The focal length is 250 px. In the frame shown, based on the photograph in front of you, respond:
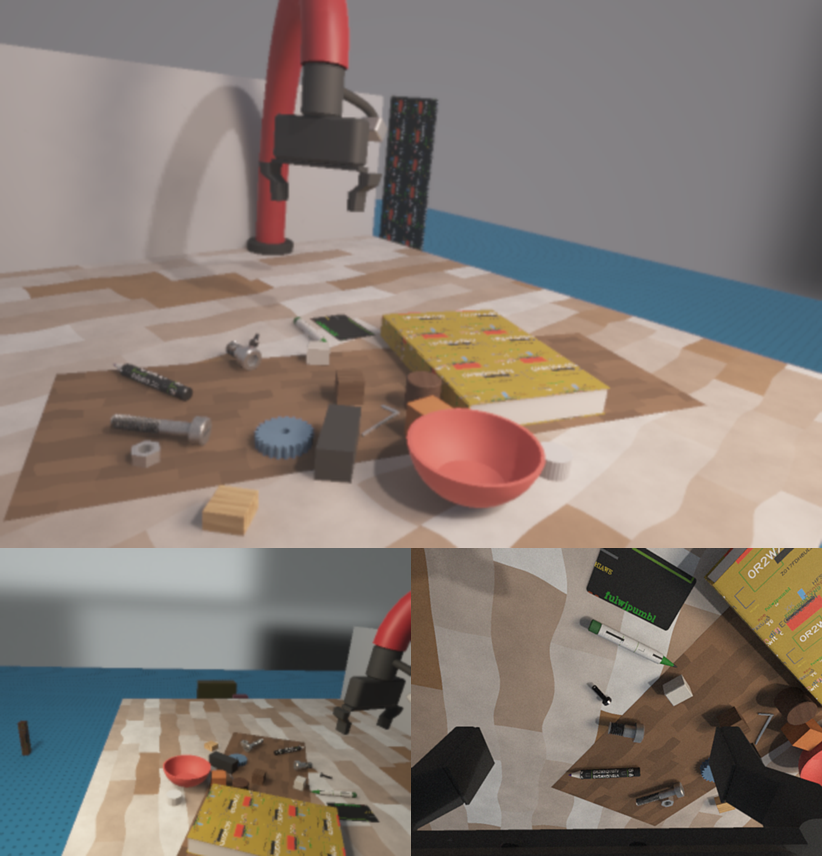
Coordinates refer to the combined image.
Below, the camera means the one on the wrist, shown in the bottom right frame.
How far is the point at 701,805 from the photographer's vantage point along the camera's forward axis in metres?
0.442

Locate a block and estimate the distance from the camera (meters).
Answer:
[677, 690], 0.271 meters

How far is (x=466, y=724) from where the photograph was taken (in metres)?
0.336

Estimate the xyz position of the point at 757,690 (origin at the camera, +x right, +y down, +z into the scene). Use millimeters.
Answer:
(171, -14, 291)

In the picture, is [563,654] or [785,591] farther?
[563,654]

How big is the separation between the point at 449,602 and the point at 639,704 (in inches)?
8.24

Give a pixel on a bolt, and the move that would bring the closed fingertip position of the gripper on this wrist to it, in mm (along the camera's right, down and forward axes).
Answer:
(601, 696), offset (-9, -27, 173)

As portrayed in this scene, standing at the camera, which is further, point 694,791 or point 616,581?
point 694,791

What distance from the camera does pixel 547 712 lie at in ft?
1.050

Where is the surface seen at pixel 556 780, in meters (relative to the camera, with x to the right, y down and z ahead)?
(-0.089, 0.119, 0.401)

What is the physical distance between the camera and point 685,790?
41.5 cm

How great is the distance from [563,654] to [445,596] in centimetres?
11.0

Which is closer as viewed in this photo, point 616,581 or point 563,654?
point 616,581

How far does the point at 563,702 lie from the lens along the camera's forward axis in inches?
12.23

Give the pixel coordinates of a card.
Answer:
(641, 584)

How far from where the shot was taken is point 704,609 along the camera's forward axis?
23.8 centimetres

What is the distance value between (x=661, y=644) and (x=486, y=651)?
0.582ft

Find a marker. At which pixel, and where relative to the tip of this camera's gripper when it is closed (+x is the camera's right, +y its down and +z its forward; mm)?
(628, 643), offset (19, -78, 129)

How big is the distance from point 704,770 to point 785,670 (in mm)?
179

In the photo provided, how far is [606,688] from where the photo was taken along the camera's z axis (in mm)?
297

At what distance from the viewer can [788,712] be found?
271 millimetres
